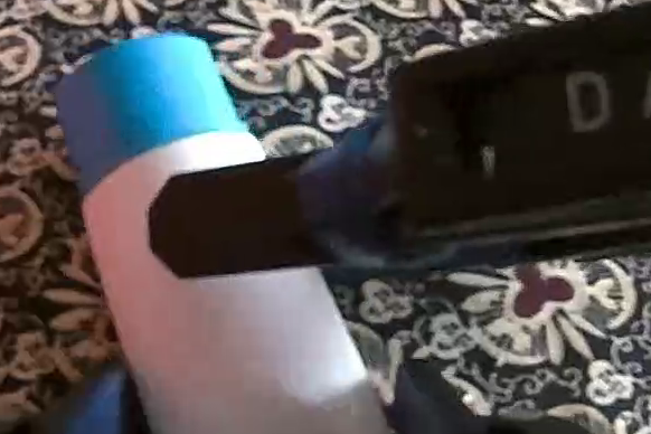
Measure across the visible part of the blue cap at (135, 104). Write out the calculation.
Physical size ≈ 3.5 cm
Endpoints: (64, 131), (219, 74)
Size in the image = sqrt((219 - 64)^2 + (131 - 74)^2) = 165 px
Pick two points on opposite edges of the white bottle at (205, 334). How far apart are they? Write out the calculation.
Physical size ≈ 3.9 cm
Endpoints: (128, 368), (325, 282)
Size in the image = sqrt((325 - 128)^2 + (368 - 282)^2) = 215 px
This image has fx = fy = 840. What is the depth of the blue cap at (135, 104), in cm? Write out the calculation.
Distance from the camera = focal length * physical size / size in the image = 840 * 3.5 / 165 = 17.8 cm
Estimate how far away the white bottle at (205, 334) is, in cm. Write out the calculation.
Distance from the camera = focal length * physical size / size in the image = 840 * 3.9 / 215 = 15.2 cm
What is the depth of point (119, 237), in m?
0.154
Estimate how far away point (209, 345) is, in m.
0.140
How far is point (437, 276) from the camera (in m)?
0.182
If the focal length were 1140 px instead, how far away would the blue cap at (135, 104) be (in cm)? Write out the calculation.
Distance from the camera = focal length * physical size / size in the image = 1140 * 3.5 / 165 = 24.2 cm
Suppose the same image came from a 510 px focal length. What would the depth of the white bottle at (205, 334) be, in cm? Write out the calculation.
Distance from the camera = focal length * physical size / size in the image = 510 * 3.9 / 215 = 9.3 cm
